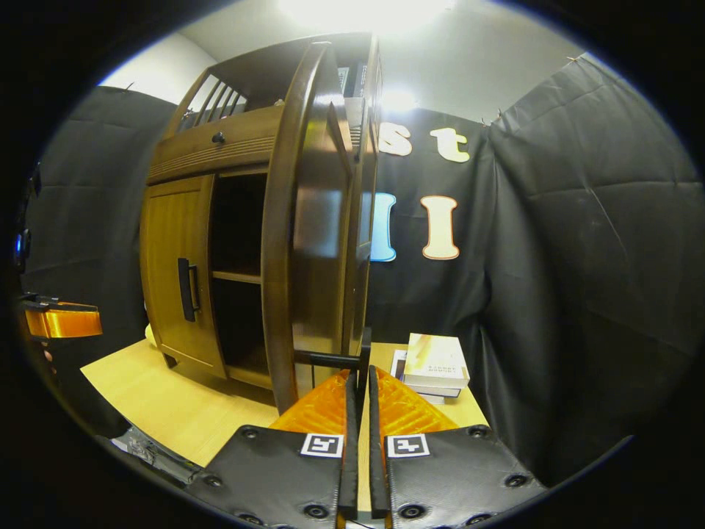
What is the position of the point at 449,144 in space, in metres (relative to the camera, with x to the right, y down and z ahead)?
(0.472, -0.686, 0.960)

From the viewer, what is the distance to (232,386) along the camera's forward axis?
1.803ft

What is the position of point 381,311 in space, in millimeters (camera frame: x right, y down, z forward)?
(133, 243, 1055)

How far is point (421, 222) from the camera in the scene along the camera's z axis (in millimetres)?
995

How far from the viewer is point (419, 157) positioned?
0.97 metres

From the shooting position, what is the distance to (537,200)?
648mm

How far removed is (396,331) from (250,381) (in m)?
0.75

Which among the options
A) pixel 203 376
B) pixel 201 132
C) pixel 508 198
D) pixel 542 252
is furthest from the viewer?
pixel 508 198

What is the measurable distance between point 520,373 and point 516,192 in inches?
34.19

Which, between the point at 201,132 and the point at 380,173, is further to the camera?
the point at 380,173

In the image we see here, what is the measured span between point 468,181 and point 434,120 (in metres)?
0.42

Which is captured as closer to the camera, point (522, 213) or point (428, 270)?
point (522, 213)

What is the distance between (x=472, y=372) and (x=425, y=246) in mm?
754

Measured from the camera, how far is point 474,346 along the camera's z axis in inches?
38.79

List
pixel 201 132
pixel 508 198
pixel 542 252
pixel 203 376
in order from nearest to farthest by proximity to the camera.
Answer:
pixel 201 132, pixel 203 376, pixel 542 252, pixel 508 198

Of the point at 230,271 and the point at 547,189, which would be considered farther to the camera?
the point at 547,189

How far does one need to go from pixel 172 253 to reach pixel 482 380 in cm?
127.9

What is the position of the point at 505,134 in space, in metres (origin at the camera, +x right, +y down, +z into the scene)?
(0.718, -0.719, 0.777)

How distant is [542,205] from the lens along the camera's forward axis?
2.062ft

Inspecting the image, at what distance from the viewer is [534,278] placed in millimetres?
692

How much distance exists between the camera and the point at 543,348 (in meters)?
0.60

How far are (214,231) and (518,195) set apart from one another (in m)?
1.08

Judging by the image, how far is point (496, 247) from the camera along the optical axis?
0.90 meters
